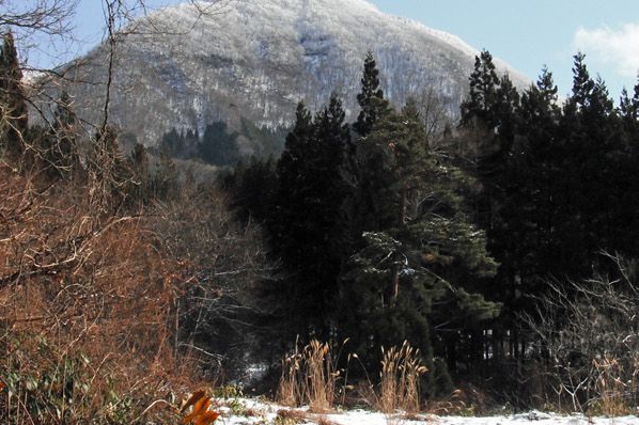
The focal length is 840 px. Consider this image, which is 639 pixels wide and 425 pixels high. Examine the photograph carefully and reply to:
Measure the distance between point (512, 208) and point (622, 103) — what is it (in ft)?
26.5

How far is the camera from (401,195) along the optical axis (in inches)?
960

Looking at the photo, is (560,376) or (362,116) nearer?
(560,376)

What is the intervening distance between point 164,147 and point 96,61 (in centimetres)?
3243

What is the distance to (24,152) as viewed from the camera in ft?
22.7

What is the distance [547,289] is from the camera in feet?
88.5

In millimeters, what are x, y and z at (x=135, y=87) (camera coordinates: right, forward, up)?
(-1728, 7888, 1189)

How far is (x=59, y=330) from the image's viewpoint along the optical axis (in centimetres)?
455

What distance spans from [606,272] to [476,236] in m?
4.77

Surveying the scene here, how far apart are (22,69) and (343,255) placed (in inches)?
769

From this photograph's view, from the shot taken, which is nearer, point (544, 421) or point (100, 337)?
point (100, 337)

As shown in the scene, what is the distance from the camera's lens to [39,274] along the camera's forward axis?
4.44 meters

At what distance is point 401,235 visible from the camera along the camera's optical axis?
24.1 m

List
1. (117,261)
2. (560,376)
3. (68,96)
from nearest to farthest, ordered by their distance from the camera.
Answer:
(117,261) → (68,96) → (560,376)

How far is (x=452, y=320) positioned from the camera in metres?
26.7

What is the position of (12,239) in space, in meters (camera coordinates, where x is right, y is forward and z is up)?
(-1.62, 4.53, -0.14)

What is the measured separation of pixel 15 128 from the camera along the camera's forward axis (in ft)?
24.3

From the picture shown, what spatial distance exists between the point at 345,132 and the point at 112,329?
27279 millimetres

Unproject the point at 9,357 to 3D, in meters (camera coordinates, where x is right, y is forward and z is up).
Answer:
(-1.45, 4.06, -0.67)

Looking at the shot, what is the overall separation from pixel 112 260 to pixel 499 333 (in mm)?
24318

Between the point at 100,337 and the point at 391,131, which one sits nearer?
the point at 100,337

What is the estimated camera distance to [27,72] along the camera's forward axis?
7.61 metres

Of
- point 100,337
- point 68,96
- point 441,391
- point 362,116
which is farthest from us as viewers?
point 362,116
